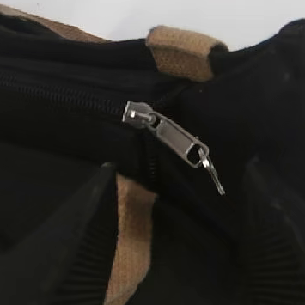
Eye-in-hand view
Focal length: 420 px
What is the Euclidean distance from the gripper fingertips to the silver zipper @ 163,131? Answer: 2.4 cm
